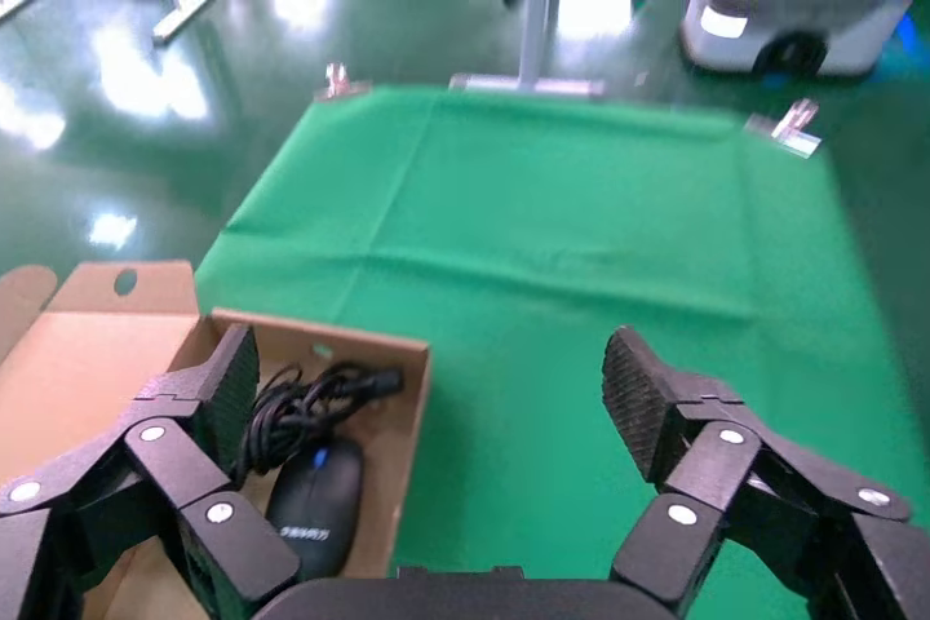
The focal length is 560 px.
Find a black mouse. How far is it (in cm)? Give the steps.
Position in the image: (318, 485)
Endpoints: (269, 501), (358, 513)
Apparent size = √((358 − 269)² + (513 − 501)²) = 90 px
Actual size ≈ 5.8 cm
Depth = focal length × actual size ÷ apparent size = 560 × 5.8 ÷ 90 = 36.1 cm
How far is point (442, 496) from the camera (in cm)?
38.3
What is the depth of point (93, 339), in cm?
46.7
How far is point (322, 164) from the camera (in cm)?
61.2
